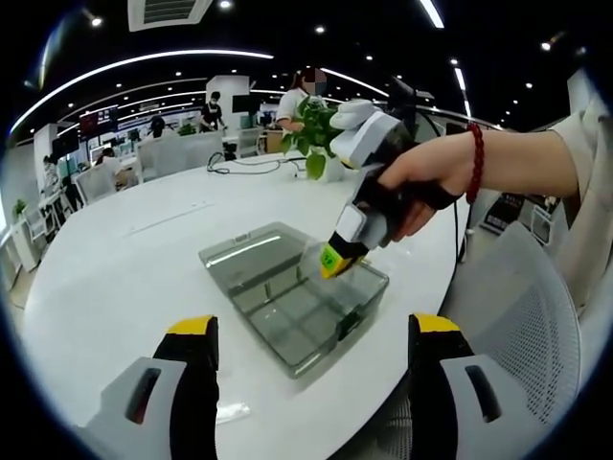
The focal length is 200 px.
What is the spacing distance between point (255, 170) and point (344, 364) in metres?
0.851

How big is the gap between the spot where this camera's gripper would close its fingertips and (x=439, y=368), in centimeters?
7.8

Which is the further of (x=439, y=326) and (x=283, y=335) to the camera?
(x=283, y=335)

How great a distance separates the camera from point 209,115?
3.037m

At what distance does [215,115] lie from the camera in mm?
3133

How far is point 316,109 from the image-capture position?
2.109ft

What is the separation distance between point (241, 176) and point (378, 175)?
71.6cm

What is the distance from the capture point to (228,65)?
3.644 m

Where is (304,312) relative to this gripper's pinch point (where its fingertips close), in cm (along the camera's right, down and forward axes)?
(-1.3, 4.7, 12.4)

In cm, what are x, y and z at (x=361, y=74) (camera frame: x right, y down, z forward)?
(134.5, -418.0, 415.4)

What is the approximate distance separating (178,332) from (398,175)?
0.192 metres

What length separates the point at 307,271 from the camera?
0.280 meters

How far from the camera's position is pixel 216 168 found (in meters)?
0.910

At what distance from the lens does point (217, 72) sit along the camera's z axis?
12.565 feet

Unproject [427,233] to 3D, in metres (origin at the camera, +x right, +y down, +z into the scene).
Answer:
(0.280, 0.010, 0.432)

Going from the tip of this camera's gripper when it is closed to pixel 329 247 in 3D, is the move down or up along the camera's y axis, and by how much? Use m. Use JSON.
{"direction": "up", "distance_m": 0.040}

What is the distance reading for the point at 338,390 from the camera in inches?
5.97

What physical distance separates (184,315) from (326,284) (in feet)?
0.679

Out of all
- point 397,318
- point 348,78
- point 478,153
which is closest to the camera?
point 478,153

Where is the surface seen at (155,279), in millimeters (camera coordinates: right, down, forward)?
(-261, 84, 256)

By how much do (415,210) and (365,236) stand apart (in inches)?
2.27

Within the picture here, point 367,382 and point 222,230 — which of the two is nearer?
point 367,382

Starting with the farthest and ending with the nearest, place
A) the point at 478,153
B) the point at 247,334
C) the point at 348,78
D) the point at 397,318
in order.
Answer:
the point at 348,78, the point at 397,318, the point at 247,334, the point at 478,153

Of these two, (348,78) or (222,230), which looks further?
(348,78)

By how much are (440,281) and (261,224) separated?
0.373m

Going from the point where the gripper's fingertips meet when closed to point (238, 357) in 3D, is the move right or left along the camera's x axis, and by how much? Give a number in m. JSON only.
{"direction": "left", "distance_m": 0.082}

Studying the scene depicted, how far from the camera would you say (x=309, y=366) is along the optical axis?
16.6cm
